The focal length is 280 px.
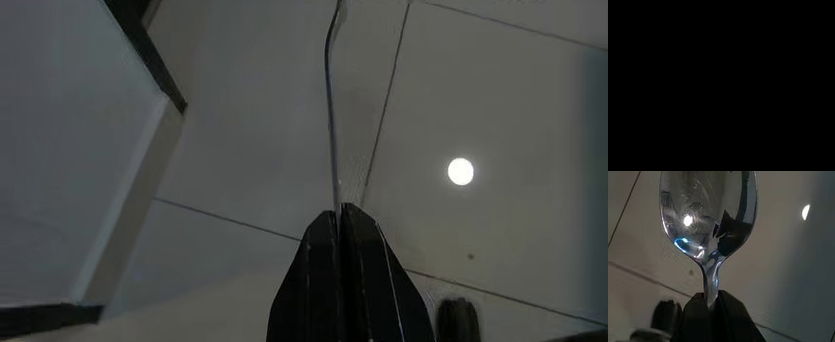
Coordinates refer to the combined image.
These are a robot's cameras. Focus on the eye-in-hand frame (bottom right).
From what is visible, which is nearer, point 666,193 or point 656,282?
point 666,193

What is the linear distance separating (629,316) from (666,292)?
0.336 feet

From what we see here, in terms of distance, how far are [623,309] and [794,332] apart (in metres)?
0.398

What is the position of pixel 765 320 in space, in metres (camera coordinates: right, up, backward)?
(0.100, -0.146, -0.660)

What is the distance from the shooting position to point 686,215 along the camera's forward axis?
11.6 centimetres

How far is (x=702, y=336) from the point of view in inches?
2.95

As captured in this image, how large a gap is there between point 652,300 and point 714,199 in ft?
1.831

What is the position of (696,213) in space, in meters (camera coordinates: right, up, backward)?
(-0.010, 0.017, -0.115)

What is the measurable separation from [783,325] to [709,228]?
1.944ft

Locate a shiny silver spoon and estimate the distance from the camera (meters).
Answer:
(708, 189), 0.115 meters

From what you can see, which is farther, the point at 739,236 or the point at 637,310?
the point at 637,310

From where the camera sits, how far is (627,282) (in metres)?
0.636

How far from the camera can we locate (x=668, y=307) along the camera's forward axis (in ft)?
2.080

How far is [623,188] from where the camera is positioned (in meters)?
0.673

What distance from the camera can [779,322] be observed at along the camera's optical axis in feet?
2.178

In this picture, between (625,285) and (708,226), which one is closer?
(708,226)

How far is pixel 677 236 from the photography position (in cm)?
11.7

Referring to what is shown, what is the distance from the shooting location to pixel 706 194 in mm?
115
